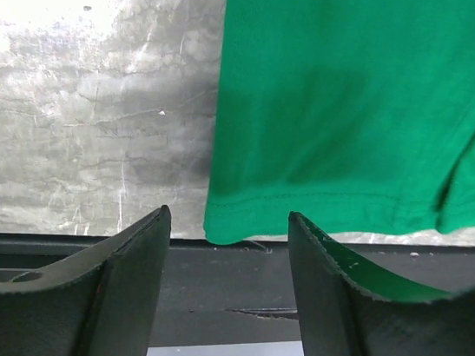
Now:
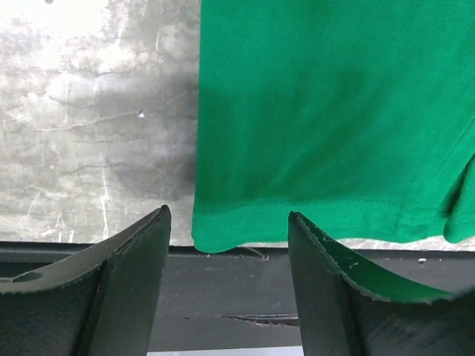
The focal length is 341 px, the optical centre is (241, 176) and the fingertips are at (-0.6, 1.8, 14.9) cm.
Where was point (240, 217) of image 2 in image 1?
[250, 209]
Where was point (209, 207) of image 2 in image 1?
[222, 199]
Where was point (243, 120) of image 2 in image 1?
[256, 117]
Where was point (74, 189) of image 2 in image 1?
[93, 182]
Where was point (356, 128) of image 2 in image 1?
[357, 127]
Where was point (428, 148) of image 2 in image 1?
[422, 145]
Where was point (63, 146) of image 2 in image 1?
[87, 140]
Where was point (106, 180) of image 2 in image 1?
[124, 173]
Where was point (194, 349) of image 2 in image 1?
[197, 344]
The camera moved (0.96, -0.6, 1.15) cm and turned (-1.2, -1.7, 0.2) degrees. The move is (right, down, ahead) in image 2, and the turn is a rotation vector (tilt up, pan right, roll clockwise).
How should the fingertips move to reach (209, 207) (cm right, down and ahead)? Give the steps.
Same point in image 1: (222, 199)
Lens distortion: small
With the camera's turn undone = (222, 199) rotated by (1.2, 1.7, -0.2) degrees = (232, 192)
Disparity in x = 232 − 209 = 23 px
Pixels from centre = 232 − 241 = -9 px
Depth = (focal length × move right − pixels from centre × move ahead) ÷ disparity = (341 × 0.96 − (-9) × 1.15) ÷ 23 = (327.36 − (-10.35)) ÷ 23 = 337.71 ÷ 23 = 14.7 cm
Right of the camera = (x − centre x) × depth ÷ focal length = (209 − 241) × 14.7 ÷ 341 = -1.4 cm
Down from the camera = (y − centre y) × depth ÷ focal length = (207 − 176) × 14.7 ÷ 341 = 1.3 cm
From the fingertips = (right, down, depth) − fingertips = (-1.4, 1.3, 14.7) − (-0.6, 1.8, 14.9) = (-0.8, -0.5, -0.2) cm
Would the fingertips close on that exact spot? yes
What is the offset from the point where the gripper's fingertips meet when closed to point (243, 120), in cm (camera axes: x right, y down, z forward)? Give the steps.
Same point in image 1: (256, 117)
Lens distortion: small
With the camera's turn undone = (256, 117) rotated by (1.2, 1.7, -0.2) degrees = (266, 109)
Disparity in x = 266 − 243 = 23 px
Pixels from centre = 266 − 241 = 25 px
Depth = (focal length × move right − pixels from centre × move ahead) ÷ disparity = (341 × 0.96 − 25 × 1.15) ÷ 23 = (327.36 − 28.75) ÷ 23 = 298.61 ÷ 23 = 13.0 cm
Right of the camera = (x − centre x) × depth ÷ focal length = (243 − 241) × 13.0 ÷ 341 = 0.1 cm
Down from the camera = (y − centre y) × depth ÷ focal length = (120 − 176) × 13.0 ÷ 341 = -2.1 cm
From the fingertips = (right, down, depth) − fingertips = (0.1, -2.1, 13.0) − (-0.6, 1.8, 14.9) = (0.7, -3.9, -1.9) cm
Would the fingertips close on that exact spot? no
